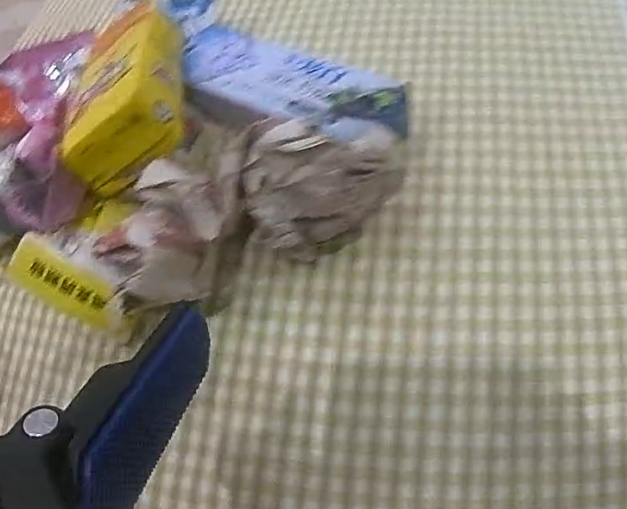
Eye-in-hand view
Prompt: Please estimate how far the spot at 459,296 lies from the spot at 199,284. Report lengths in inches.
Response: approx. 4.8 in

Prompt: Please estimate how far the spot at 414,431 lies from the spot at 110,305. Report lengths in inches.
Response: approx. 6.3 in

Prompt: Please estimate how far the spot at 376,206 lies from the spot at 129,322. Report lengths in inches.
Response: approx. 5.8 in

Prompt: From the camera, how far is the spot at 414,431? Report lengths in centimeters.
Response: approx. 22.5 cm

